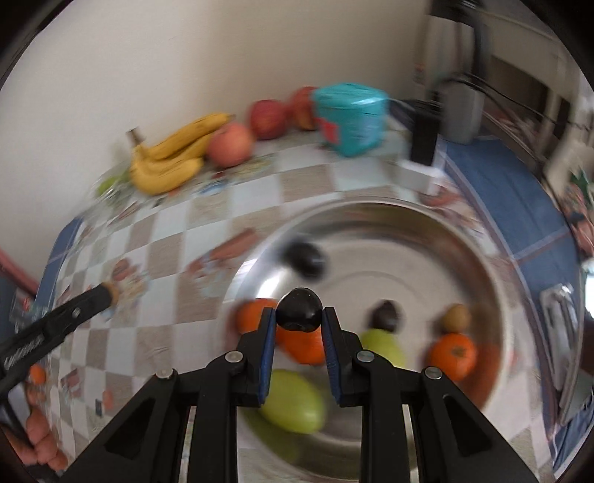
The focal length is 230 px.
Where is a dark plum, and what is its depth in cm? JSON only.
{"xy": [300, 310], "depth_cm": 11.5}
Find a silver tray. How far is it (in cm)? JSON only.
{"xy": [427, 266], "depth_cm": 18.2}
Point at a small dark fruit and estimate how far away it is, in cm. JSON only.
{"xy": [386, 316], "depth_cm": 15.4}
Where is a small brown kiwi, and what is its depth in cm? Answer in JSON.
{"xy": [456, 316], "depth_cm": 13.7}
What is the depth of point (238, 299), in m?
0.181
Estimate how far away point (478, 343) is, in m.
0.129
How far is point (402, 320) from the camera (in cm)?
16.7
